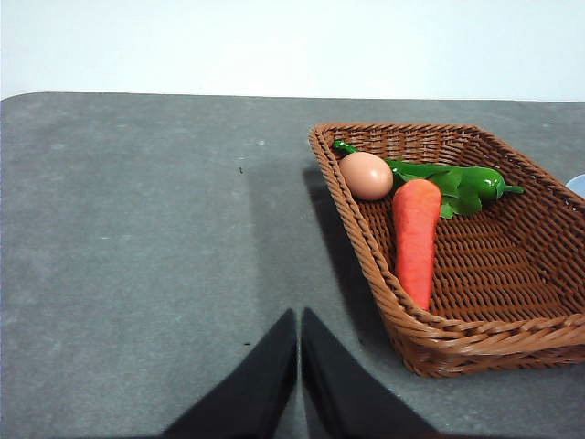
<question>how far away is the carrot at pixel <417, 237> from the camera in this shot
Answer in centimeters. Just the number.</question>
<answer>30.6</answer>
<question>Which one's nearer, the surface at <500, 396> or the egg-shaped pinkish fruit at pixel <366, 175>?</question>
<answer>surface at <500, 396></answer>
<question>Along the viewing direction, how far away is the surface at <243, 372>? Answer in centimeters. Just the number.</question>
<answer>8.5</answer>
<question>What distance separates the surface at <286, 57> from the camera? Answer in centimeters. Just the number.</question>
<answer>69.7</answer>
